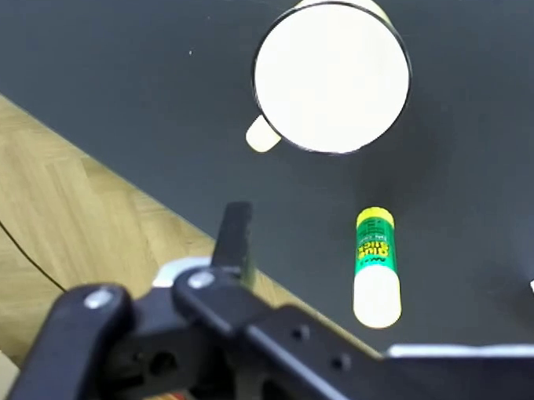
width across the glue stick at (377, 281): 2.7 centimetres
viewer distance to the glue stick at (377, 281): 38.2 centimetres
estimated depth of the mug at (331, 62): 33.5 centimetres
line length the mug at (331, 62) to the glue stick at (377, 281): 14.9 centimetres
